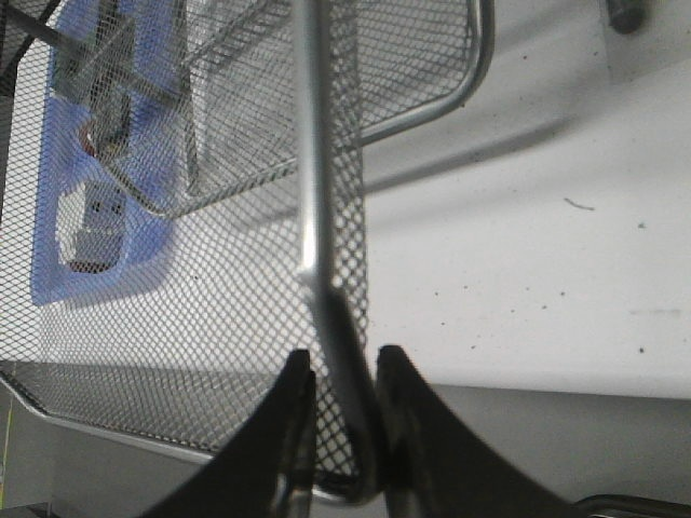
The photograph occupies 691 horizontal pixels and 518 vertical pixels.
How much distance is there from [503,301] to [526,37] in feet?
0.305

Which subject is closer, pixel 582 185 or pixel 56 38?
pixel 582 185

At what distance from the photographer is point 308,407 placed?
0.297 ft

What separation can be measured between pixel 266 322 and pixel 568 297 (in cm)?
11.1

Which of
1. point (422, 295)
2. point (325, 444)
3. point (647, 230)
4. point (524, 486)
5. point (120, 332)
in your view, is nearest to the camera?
point (524, 486)

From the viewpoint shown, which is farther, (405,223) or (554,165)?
(405,223)

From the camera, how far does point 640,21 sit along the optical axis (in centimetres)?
16.2

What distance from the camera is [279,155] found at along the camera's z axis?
0.747 ft

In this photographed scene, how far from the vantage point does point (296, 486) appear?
76 millimetres

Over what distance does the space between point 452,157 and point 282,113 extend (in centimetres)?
7.9

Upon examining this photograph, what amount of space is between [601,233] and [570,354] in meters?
0.039

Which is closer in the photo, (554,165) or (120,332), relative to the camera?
(554,165)

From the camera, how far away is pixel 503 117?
0.628ft

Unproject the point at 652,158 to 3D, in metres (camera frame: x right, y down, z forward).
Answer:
(0.090, -0.026, 0.156)

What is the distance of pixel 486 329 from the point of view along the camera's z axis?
0.621 ft

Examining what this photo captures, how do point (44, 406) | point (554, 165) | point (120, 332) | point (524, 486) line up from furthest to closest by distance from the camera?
point (120, 332), point (44, 406), point (554, 165), point (524, 486)

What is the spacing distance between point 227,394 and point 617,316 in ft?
0.420

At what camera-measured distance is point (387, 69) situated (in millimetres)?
211

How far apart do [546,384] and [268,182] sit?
0.444 ft

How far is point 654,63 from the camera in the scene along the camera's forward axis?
15.8 cm

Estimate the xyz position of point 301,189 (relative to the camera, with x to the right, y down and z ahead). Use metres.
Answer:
(-0.007, -0.010, 0.093)

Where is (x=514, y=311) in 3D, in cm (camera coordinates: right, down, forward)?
(5.9, 2.2, 18.2)

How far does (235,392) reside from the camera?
0.185 metres
